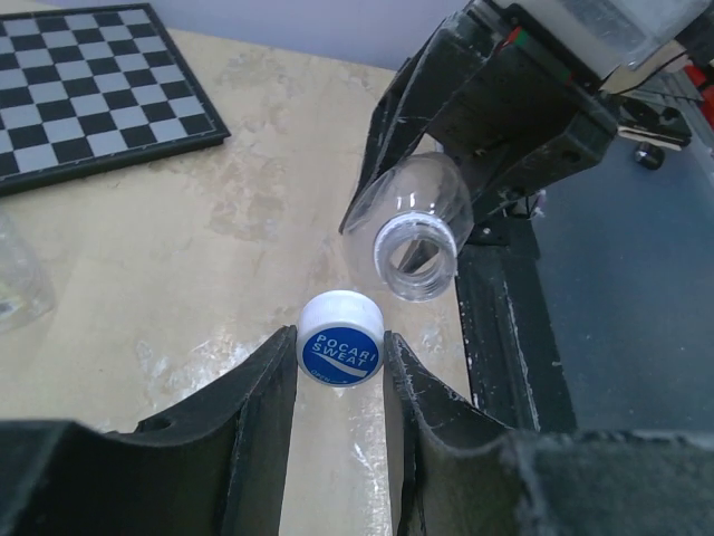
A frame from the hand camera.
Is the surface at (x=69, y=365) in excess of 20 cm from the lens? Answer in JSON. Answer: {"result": true}
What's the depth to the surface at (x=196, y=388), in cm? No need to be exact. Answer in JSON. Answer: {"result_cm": 40}
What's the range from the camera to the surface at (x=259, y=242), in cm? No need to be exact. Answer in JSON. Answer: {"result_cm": 50}
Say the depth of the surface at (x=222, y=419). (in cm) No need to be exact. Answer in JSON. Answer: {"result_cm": 8}
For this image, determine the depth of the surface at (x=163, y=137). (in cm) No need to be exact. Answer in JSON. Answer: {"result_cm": 53}
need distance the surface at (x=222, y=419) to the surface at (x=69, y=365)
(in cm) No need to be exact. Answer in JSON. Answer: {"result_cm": 40}
